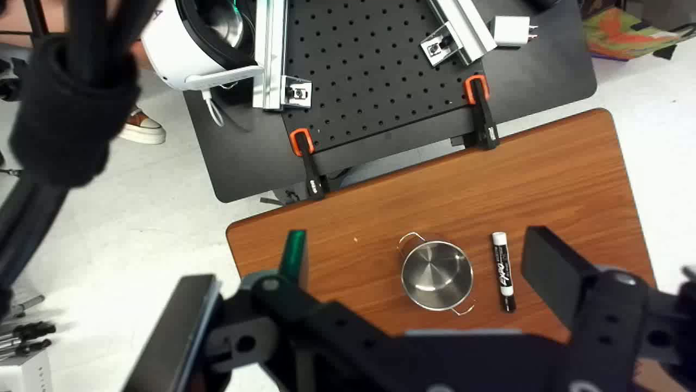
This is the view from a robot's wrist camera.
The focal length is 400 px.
The estimated depth of the bench at [565, 163] from the camera is 59.4 cm.
The estimated depth of the spot at pixel [460, 20] from the camera is 58.7 cm.
The estimated depth of the spot at pixel [340, 220] from the camera is 62.2 cm.
The estimated depth of the spot at pixel [478, 243] from the camera is 61.2 cm.
